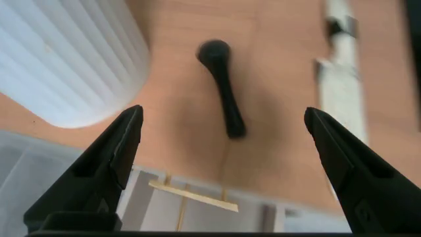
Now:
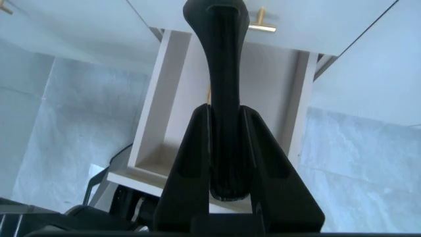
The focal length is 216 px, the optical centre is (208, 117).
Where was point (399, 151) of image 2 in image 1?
out of view
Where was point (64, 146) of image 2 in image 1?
out of view
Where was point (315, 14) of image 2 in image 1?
hidden
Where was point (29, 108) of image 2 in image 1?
out of view
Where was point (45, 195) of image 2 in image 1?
out of view
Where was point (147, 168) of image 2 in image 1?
out of view
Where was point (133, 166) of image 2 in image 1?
out of view
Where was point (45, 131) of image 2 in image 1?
out of view
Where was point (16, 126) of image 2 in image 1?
out of view
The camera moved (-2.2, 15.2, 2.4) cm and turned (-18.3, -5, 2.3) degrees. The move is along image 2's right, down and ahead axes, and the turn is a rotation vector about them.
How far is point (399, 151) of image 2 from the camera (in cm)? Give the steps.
Match in image 1: out of view, so can't triangulate
Depth ≈ 85.0 cm
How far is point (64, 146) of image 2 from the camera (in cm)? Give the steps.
Match in image 1: out of view, so can't triangulate
Depth ≈ 113.7 cm
